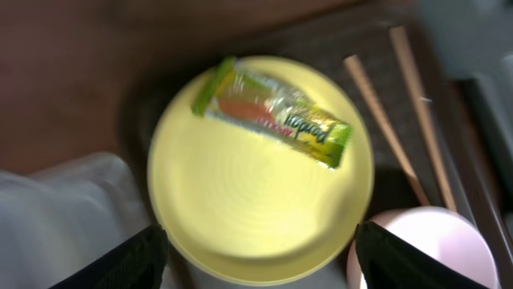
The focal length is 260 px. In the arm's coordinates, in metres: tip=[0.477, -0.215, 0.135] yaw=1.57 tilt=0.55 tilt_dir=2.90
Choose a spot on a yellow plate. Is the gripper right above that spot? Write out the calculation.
Yellow plate: at (259, 212)
Going straight down, the gripper lands at: (234, 195)
Error right in the image ≈ 0.022 m
Error up in the image ≈ -0.014 m
Image right, in the arm's axes = (cos(yaw), sin(yaw)) = (cos(1.57), sin(1.57)) = (0.001, 1.000)
Image up, in the arm's axes = (-sin(yaw), cos(yaw)) = (-1.000, 0.001)
Move = error right * image right + error up * image up = 0.022 * (0.001, 1.000) + (-0.014) * (-1.000, 0.001) = (0.014, 0.022) m
Target = tip + move = (0.477, -0.215) + (0.014, 0.022) = (0.491, -0.193) m
Length of the move = sqrt(0.014^2 + 0.022^2) = 0.026 m
Lined up (within 0.02 m)? 0.026 >= 0.02, so no
